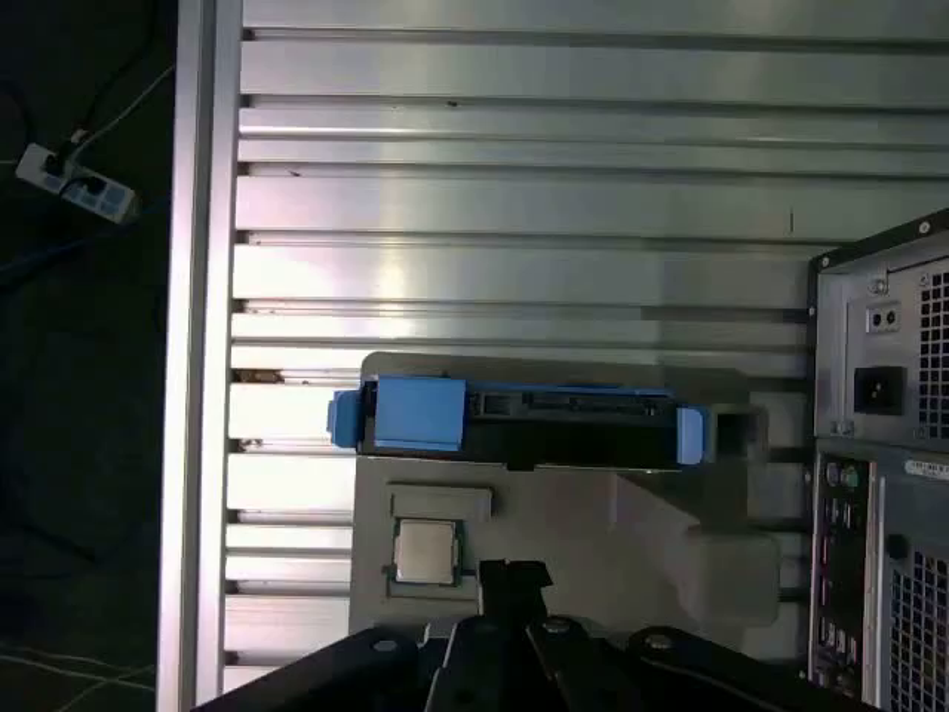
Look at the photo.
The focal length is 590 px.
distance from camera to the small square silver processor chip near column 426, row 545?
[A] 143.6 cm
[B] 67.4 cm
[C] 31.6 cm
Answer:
[C] 31.6 cm
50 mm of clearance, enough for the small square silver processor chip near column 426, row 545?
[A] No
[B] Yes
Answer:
[B] Yes
